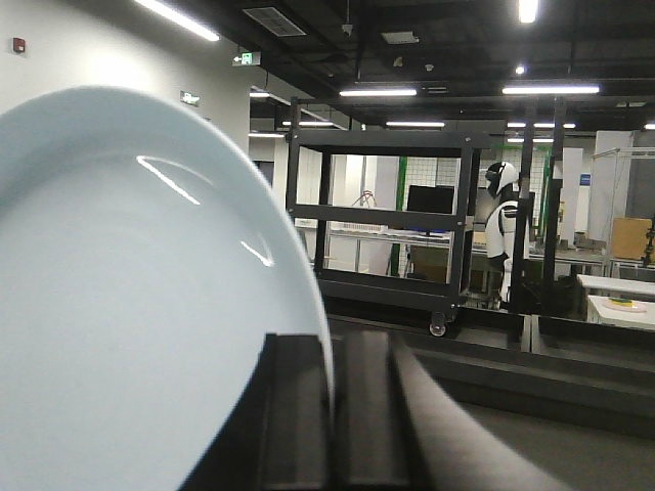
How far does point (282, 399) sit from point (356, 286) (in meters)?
1.749

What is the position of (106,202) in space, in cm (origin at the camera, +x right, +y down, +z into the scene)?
(-7.3, -0.9, 16.7)

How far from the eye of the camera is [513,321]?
173.7cm

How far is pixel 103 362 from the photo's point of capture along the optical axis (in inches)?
6.33

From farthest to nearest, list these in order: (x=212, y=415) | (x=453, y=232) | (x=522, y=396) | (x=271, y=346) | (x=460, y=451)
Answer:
(x=453, y=232) → (x=522, y=396) → (x=212, y=415) → (x=271, y=346) → (x=460, y=451)

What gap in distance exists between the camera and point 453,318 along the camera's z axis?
1724mm

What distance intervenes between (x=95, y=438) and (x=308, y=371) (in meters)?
0.100

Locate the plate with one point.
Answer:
(134, 308)

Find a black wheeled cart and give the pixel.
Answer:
(384,219)

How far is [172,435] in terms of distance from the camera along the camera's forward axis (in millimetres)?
153

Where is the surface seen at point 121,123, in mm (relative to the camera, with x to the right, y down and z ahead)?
(-65, -33, 159)

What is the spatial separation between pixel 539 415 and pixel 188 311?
974mm

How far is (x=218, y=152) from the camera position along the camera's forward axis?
14.3cm

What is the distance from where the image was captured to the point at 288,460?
2.94 inches

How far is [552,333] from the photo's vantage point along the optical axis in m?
1.633

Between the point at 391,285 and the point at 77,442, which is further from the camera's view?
the point at 391,285

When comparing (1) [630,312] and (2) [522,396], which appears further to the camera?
(1) [630,312]

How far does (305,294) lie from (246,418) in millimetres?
57

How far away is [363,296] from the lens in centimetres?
180.2
